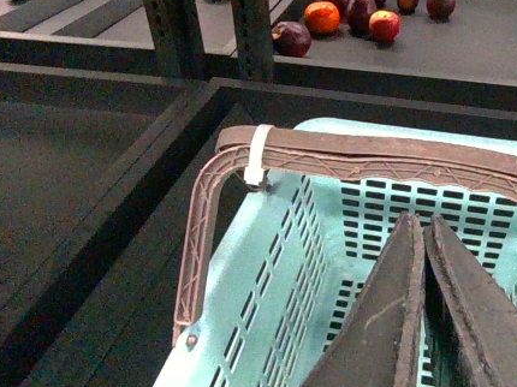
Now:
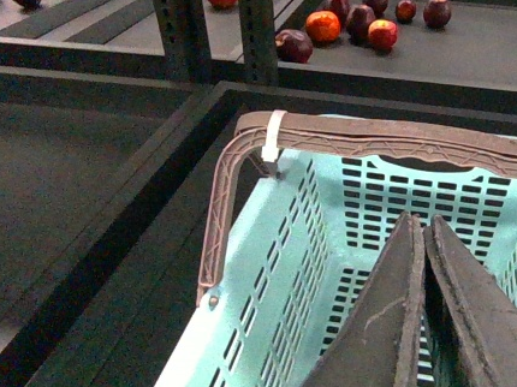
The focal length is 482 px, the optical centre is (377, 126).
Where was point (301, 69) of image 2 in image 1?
[298, 63]
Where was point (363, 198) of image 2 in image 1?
[363, 207]
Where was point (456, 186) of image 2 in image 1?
[462, 195]
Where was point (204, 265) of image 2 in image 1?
[181, 300]
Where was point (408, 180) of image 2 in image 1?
[410, 189]
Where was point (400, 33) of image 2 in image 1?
[403, 24]
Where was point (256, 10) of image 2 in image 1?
[250, 2]
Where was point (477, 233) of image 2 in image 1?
[486, 245]
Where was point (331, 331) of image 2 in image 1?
on the gripper
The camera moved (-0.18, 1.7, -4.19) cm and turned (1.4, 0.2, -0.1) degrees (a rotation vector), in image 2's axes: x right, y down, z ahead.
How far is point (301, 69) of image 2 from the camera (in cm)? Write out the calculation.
Match in image 1: (298, 63)
Lens distortion: small
Without the rotation = (298, 63) rotated by (-1.4, -0.2, 0.1) degrees = (297, 75)
Shift in y = 75 - 69 = 6 px, too small to triangulate
Depth by eye ≈ 92.9 cm
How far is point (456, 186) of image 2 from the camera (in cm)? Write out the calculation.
Match in image 1: (462, 195)
Lens distortion: small
Without the rotation = (462, 195) rotated by (-1.4, -0.2, 0.1) degrees = (460, 207)
Shift in y = 207 - 186 = 21 px
Pixels from centre = 207 - 126 = 81 px
Depth = (focal length * move down - pixels from centre * move ahead) / shift = (482 * 1.7 - 81 * (-4.19)) / 21 = (819.4 - (-339.39)) / 21 = 1158.79 / 21 = 55.2 cm
